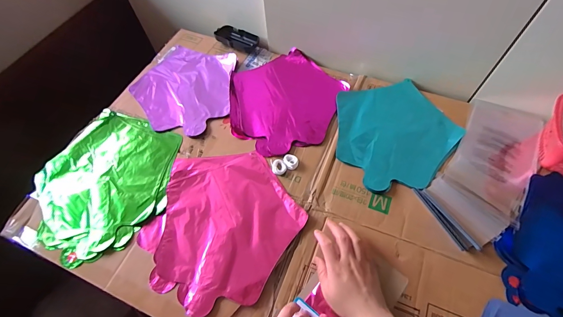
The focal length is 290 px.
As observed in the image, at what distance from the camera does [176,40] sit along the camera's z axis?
755 mm

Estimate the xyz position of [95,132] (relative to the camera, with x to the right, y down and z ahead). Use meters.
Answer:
(-0.378, -0.052, 0.596)

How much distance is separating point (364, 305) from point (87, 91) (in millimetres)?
947

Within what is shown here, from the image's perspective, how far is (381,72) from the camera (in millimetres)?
681

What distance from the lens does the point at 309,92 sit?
63.1 cm

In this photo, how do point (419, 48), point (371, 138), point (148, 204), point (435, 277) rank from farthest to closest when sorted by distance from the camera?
point (419, 48) > point (371, 138) > point (148, 204) > point (435, 277)

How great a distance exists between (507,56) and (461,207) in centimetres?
28.9

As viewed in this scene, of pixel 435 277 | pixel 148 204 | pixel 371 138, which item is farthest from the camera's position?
pixel 371 138

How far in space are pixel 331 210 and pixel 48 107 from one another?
825 mm

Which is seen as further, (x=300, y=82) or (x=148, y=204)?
(x=300, y=82)

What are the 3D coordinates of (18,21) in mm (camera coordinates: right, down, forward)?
(-829, -431, 928)

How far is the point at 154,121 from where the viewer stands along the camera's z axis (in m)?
0.61

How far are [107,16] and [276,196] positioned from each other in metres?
0.82

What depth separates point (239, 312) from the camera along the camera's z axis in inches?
17.01

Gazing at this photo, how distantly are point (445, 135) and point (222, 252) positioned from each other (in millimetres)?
459

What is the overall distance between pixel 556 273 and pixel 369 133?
347 mm

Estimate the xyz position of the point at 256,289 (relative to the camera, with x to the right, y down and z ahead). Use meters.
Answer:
(-0.038, 0.196, 0.441)

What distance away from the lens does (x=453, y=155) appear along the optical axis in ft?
1.75

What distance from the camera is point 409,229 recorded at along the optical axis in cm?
47.9

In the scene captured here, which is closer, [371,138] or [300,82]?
[371,138]

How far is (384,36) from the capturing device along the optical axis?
0.64 meters

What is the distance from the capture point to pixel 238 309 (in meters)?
0.43

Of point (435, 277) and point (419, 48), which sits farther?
point (419, 48)
